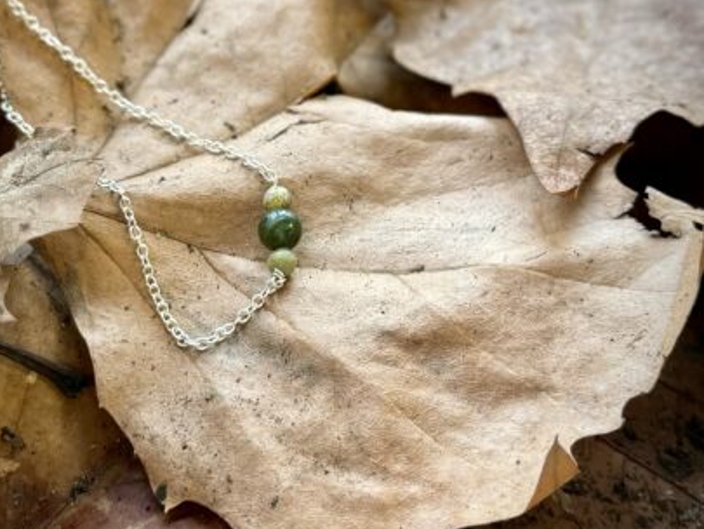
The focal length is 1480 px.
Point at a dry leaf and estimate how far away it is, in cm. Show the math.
Position in the image: (376, 328)
Endpoints: (94, 354), (694, 291)
Apparent size = √((694 − 94)² + (354 − 291)²) = 603 px
Real size ≈ 9.0 cm
Depth = focal length × real size / apparent size = 1480 × 9.0 / 603 = 22.1 cm
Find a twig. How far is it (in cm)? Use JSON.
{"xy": [35, 364], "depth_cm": 22.4}
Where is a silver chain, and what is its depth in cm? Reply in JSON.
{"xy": [117, 187], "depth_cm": 23.5}
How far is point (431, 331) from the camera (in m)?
0.220
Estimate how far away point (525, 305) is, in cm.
22.0
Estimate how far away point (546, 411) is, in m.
0.213
